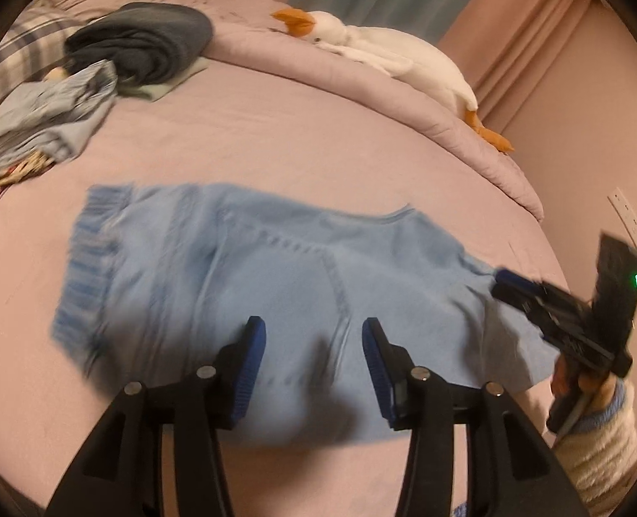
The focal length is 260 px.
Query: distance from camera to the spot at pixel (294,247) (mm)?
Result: The camera is 168 millimeters from the spot at pixel (294,247).
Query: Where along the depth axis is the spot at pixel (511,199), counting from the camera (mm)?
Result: It's about 637 millimeters away.
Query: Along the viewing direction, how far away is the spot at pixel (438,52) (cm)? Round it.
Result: It's 53 centimeters away.
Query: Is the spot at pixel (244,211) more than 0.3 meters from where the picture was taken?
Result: no
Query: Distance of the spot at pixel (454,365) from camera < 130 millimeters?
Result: no
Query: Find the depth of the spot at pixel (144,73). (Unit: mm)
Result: About 198 millimeters from the camera.
